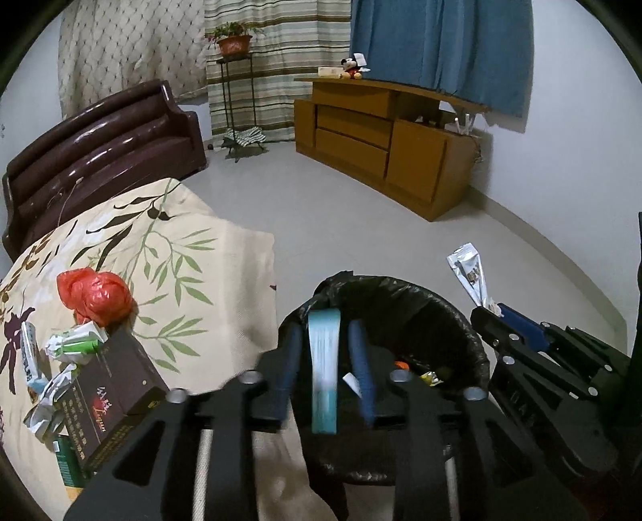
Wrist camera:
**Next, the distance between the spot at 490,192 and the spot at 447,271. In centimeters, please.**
80.1 cm

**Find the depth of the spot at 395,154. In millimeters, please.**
1180 mm

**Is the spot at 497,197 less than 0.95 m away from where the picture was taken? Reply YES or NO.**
NO

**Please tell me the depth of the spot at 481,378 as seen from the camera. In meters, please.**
0.203 m

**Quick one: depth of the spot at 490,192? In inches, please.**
50.7 in

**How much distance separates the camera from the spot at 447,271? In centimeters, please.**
98.4 cm

